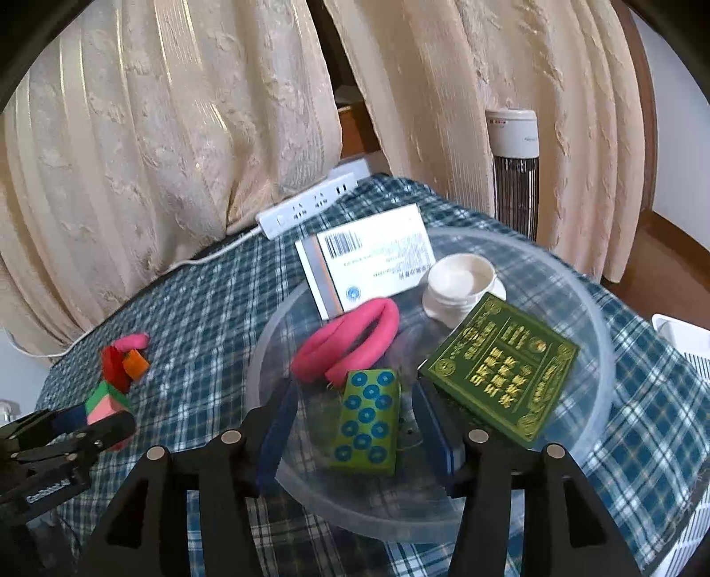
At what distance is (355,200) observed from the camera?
43.4 cm

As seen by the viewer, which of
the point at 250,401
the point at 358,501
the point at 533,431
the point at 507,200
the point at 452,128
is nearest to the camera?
the point at 533,431

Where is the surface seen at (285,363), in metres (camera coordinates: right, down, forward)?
(-0.053, 0.038, 0.196)

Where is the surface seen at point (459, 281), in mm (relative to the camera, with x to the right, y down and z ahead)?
(77, -24, 195)

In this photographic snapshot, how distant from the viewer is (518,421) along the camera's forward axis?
0.094m

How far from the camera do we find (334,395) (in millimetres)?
174

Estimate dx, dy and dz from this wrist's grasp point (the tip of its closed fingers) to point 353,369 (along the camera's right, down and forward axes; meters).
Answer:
(-0.003, 0.000, 0.041)

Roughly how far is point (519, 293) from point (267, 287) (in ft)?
0.845

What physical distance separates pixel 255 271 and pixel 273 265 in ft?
0.090

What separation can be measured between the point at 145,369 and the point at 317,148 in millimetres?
396

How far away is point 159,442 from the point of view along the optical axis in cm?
17.7

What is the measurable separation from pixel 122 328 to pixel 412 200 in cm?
57.5

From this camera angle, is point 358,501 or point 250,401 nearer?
point 358,501

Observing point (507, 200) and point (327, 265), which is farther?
point (507, 200)

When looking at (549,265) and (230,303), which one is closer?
(549,265)

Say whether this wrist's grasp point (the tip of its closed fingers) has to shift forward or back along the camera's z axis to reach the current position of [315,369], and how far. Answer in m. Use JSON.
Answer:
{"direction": "forward", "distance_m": 0.046}

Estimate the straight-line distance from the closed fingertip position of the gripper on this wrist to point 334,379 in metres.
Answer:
0.042

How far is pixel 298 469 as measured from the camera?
0.456ft

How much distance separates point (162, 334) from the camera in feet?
1.024

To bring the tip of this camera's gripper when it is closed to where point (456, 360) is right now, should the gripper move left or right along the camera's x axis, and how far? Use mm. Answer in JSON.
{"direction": "right", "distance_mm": 46}

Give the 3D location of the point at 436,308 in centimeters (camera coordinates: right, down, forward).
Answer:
(5.7, -0.3, 19.1)

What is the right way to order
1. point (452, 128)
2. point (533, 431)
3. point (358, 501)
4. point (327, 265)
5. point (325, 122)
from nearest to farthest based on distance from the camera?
1. point (533, 431)
2. point (358, 501)
3. point (327, 265)
4. point (325, 122)
5. point (452, 128)

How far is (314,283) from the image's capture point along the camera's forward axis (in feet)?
0.662

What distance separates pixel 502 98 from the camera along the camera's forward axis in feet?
1.503

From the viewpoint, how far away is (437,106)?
36.7cm

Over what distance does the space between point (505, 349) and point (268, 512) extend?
158 mm

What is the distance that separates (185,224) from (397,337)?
45.3cm
